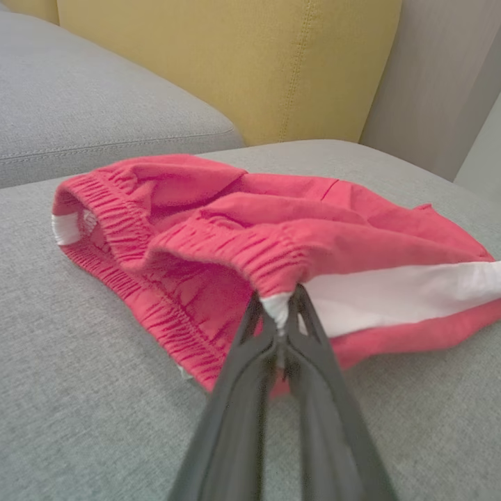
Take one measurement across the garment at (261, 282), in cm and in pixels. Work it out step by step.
True span ≈ 27.2 cm
Opposite edges: (63, 250), (495, 320)
Apparent span = √((495 - 63)² + (320 - 250)²) = 438 px
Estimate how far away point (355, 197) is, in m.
0.246
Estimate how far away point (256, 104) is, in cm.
63.0
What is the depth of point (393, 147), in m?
0.802
